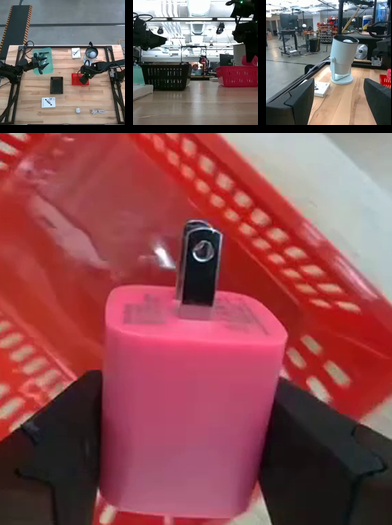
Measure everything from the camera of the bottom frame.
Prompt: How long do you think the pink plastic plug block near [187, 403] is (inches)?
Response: ~2.5 in

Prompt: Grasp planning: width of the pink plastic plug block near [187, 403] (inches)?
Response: ~1.3 in

